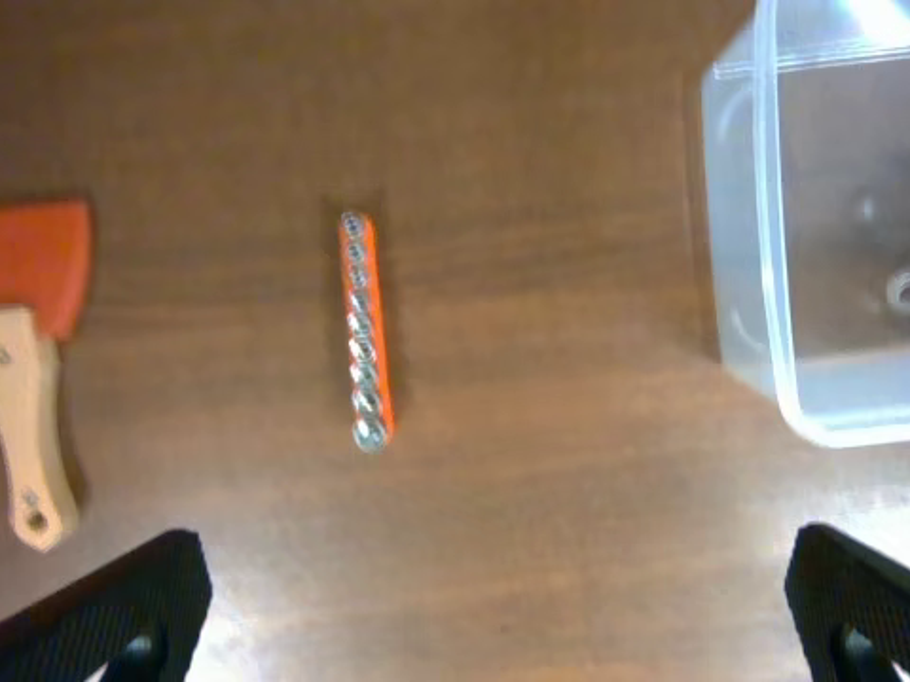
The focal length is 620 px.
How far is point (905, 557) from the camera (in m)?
0.351
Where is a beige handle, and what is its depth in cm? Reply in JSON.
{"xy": [14, 357], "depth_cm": 31.1}
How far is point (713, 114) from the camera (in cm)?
32.0
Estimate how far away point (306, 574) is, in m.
0.345
